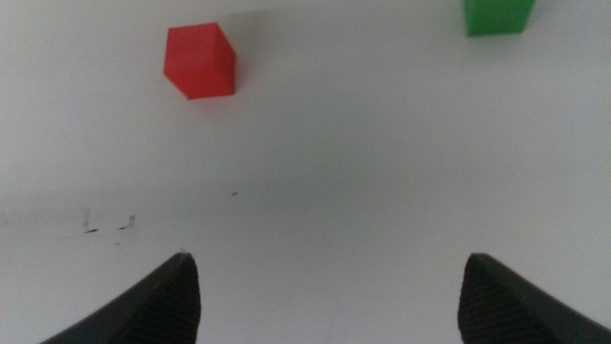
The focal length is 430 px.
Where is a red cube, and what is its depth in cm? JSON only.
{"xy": [200, 53], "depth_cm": 39.5}
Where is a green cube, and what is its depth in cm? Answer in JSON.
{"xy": [495, 17], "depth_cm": 37.7}
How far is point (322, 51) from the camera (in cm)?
43.2
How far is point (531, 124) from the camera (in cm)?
36.8
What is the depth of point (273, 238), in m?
0.384
